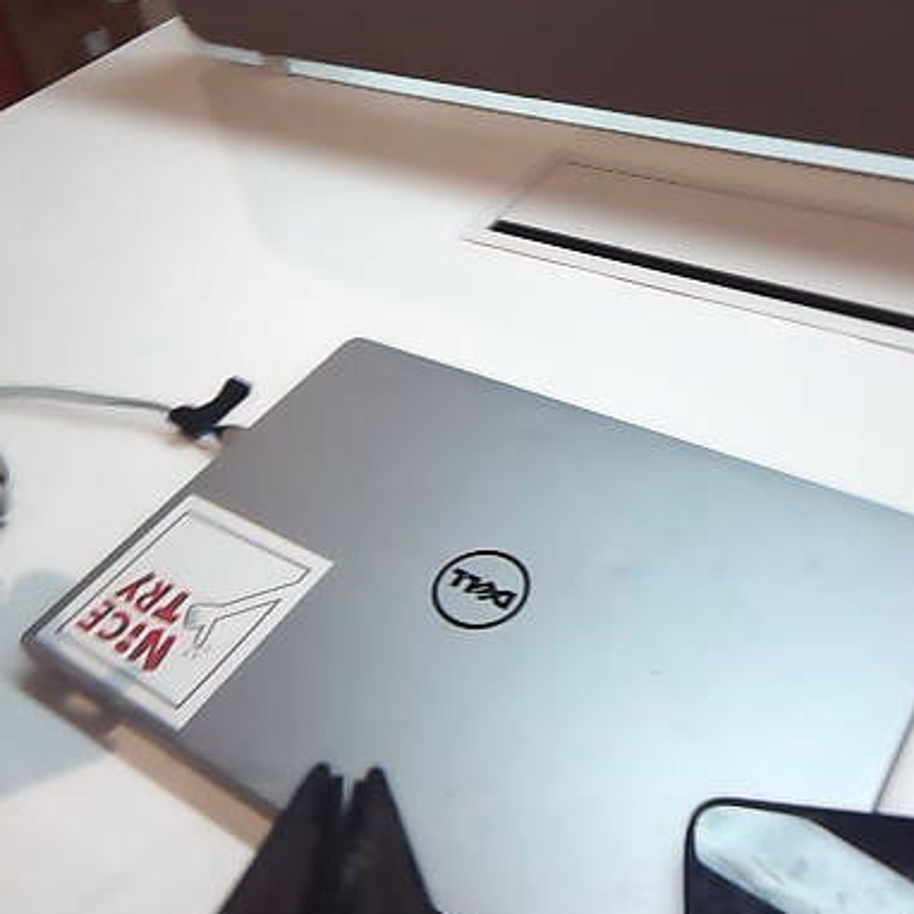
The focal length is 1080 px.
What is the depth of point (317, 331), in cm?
63.2
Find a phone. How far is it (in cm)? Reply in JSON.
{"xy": [800, 886], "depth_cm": 32.5}
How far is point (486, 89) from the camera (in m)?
0.794
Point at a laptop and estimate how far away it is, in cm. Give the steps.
Location: (587, 623)
Opposite edges: (120, 548), (879, 792)
Size in pixels = √((879 − 120)² + (792 − 548)²) = 797 px
Actual size ≈ 32.1 cm
Distance = focal length × actual size / size in pixels = 1080 × 32.1 / 797 = 43.5 cm
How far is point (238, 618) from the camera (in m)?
0.447
